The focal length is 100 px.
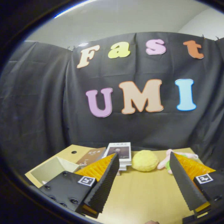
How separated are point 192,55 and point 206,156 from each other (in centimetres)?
149.0

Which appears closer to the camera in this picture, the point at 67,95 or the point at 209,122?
the point at 209,122

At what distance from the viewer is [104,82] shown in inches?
43.37

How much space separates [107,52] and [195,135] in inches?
59.94

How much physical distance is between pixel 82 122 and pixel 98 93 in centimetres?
43.3

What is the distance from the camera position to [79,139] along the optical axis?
1254mm

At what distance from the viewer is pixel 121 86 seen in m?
1.020

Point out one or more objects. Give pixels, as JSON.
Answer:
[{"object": "table", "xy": [143, 199]}, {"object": "yellow round ball", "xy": [145, 160]}, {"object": "pale open box", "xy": [51, 169]}, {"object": "brown book", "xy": [91, 156]}]

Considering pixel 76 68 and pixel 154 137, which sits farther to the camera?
pixel 76 68

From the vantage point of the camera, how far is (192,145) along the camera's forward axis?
0.814 m

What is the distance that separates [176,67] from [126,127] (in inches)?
34.87

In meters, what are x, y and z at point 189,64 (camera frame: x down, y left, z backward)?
(-0.599, -0.746, -0.728)

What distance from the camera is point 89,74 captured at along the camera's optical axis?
118.8 cm

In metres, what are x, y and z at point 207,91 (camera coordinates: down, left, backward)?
(-0.267, -0.926, -0.669)

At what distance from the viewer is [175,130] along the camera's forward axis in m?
0.849

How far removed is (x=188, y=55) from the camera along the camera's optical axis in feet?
2.310

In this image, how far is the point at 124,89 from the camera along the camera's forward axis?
1.008m
